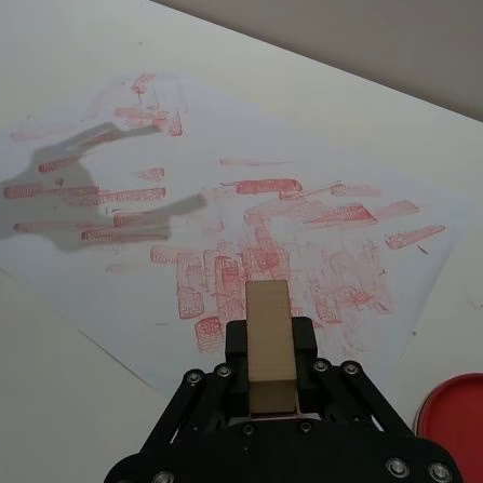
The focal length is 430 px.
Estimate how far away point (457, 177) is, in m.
0.29
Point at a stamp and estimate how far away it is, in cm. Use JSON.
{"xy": [269, 326], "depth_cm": 15.7}
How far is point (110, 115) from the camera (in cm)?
31.5
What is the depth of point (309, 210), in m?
0.26
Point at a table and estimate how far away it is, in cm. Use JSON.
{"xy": [23, 343], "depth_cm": 18.9}
